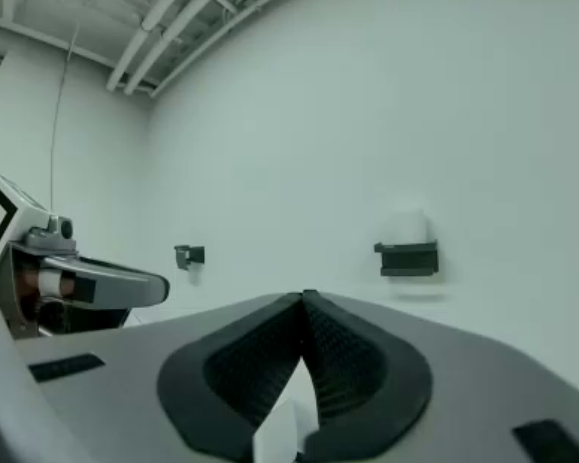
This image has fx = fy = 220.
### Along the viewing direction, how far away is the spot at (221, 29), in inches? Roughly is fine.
42 inches

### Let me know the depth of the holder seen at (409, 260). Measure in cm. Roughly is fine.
63 centimetres

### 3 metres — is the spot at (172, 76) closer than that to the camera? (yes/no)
Yes

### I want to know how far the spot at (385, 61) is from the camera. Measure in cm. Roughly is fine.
61 centimetres

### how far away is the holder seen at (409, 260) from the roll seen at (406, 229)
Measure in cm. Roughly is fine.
12 centimetres

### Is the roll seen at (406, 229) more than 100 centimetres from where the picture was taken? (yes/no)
No

